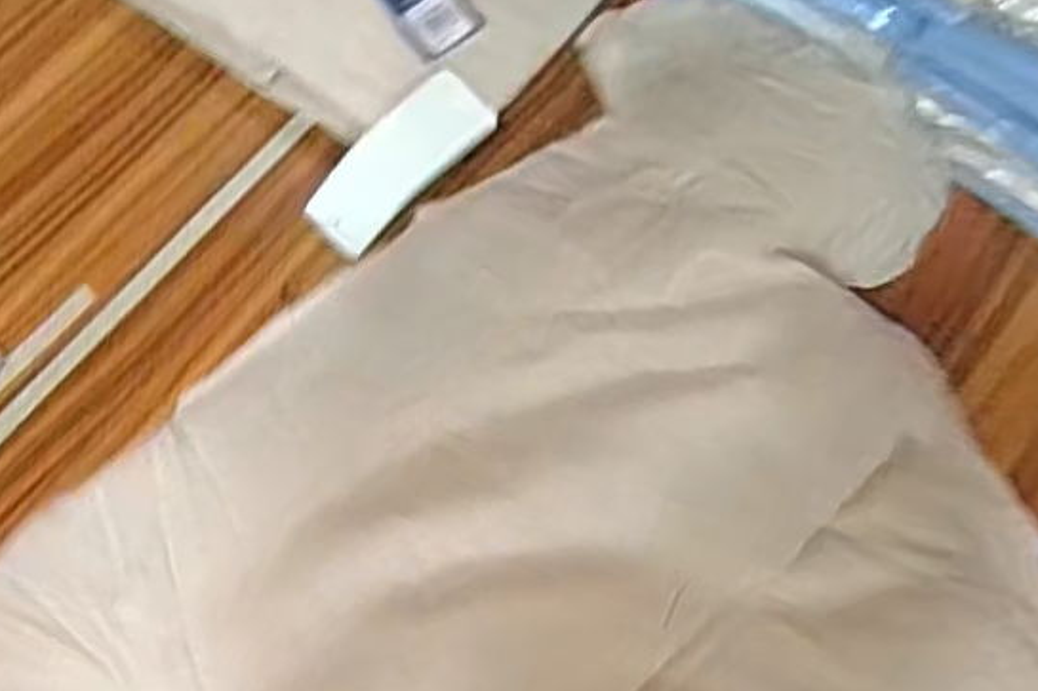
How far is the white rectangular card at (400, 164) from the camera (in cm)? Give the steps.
Opposite edges: (319, 233), (474, 90)
Real size: about 12.4 cm
Size in pixels = sqrt((474 - 319)^2 + (233 - 90)^2) = 211 px
Focal length: about 1120 px
Depth = focal length * real size / size in pixels = 1120 * 12.4 / 211 = 65.8 cm
